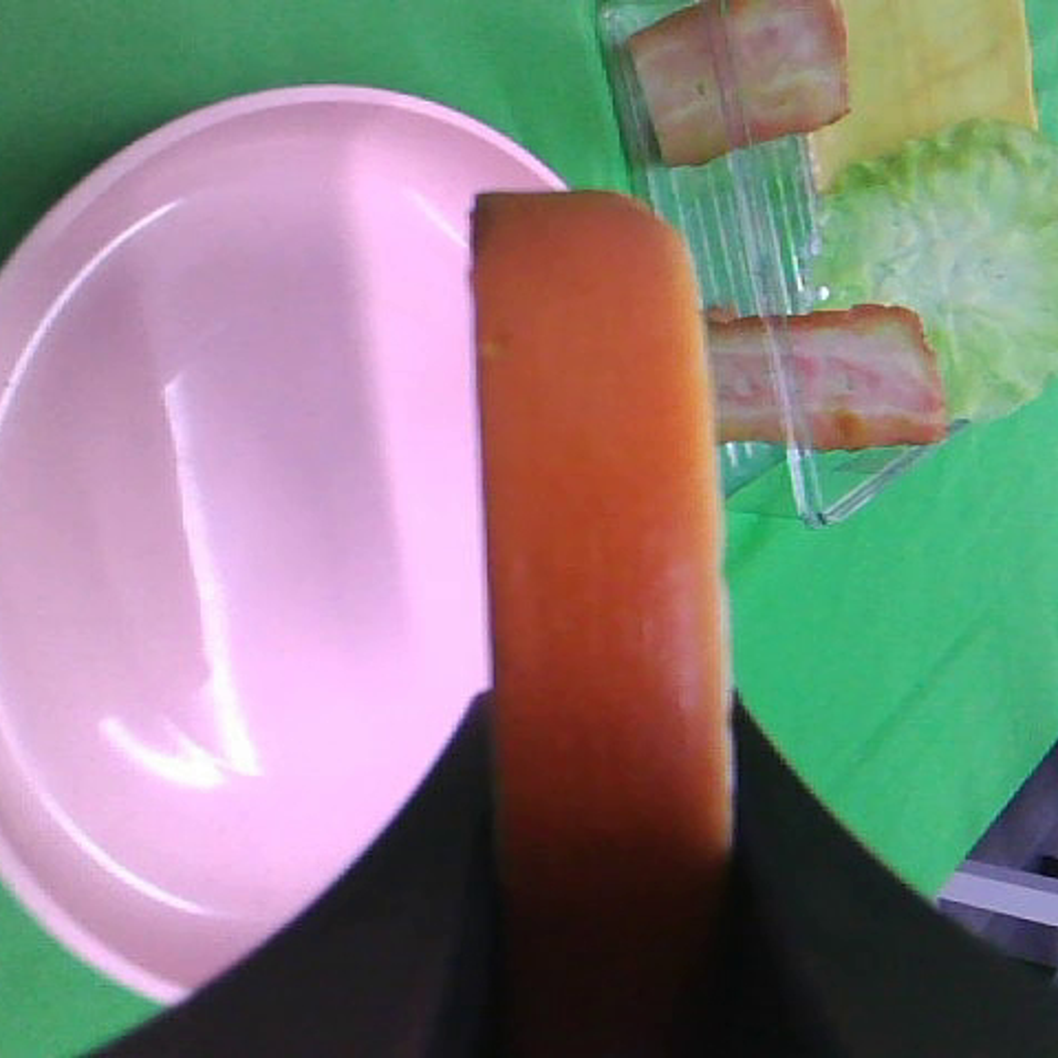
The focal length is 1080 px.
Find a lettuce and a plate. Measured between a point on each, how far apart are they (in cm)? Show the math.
Lettuce: at (981, 230), depth ~ 42.3 cm
Plate: at (197, 627), depth ~ 24.0 cm
Difference across the image ~ 26.9 cm
Depth difference = 42.3 - 24.0 = 18.3 cm
Total distance = sqrt(difference across the image**2 + depth difference**2) = sqrt(26.9**2 + 18.3**2) = 32.5 cm
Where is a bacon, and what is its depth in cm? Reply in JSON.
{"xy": [785, 65], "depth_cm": 31.5}
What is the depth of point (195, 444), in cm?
24.1
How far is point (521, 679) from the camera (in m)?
0.075
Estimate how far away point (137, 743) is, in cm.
22.8
